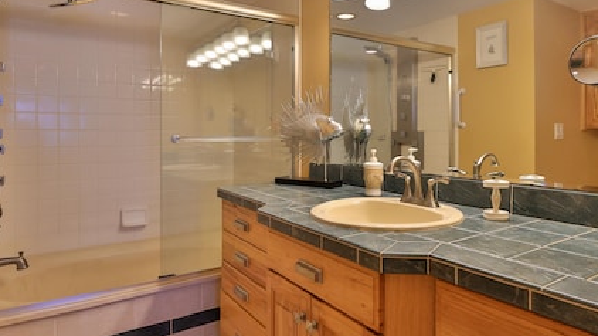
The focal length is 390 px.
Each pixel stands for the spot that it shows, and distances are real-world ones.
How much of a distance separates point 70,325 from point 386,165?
1.53m

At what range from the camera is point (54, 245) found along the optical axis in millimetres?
2822

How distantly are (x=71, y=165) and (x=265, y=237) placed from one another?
2010mm

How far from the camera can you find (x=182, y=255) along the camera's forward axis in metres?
2.56

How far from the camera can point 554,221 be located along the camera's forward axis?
1.13 meters

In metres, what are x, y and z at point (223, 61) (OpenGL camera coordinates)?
(-0.56, 0.81, -2.98)

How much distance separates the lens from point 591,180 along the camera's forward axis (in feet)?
3.59

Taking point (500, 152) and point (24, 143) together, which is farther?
point (24, 143)

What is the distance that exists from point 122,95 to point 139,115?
180mm

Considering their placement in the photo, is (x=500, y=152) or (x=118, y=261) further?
(x=118, y=261)

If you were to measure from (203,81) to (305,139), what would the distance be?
1385 mm

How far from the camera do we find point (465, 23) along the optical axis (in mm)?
1429

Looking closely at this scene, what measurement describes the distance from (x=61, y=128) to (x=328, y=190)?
6.59ft

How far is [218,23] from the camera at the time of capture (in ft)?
8.23

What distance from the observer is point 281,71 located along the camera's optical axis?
2568mm

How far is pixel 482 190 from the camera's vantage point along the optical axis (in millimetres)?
1356

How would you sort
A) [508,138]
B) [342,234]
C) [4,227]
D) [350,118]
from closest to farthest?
[342,234]
[508,138]
[350,118]
[4,227]

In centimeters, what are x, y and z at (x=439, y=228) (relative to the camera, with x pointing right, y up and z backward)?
(39, -17, -107)

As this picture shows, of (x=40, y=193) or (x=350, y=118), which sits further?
(x=40, y=193)

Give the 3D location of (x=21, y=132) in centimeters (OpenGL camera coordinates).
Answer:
(-177, 24, -271)

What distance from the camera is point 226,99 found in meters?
3.03

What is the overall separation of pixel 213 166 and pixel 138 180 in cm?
57

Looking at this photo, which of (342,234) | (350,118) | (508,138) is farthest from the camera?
(350,118)
